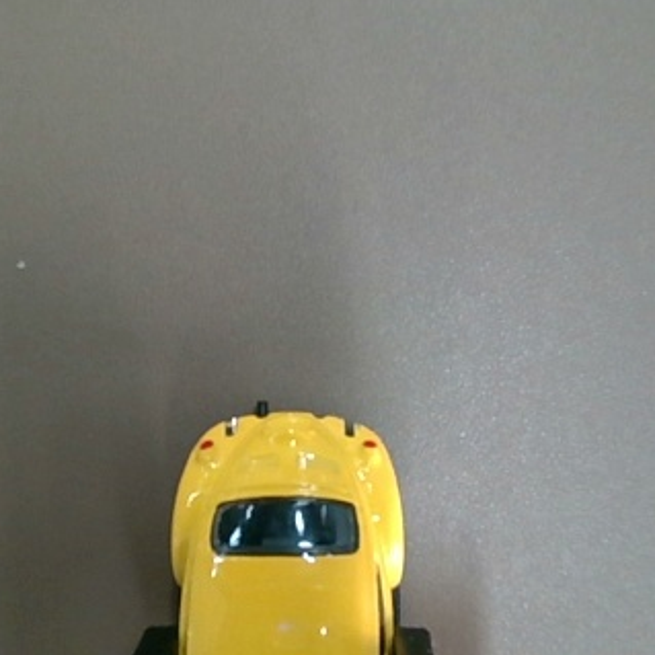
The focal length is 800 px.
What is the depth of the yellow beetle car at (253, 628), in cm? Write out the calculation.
Actual size: about 3.8 cm
Opposite edges: (179, 628), (392, 629)
Size in the image = sqrt((392 - 179)^2 + (629 - 628)^2) = 213 px
Depth = focal length * actual size / size in the image = 800 * 3.8 / 213 = 14.3 cm
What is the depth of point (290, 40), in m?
0.179
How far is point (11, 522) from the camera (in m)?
0.172
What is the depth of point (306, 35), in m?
0.179
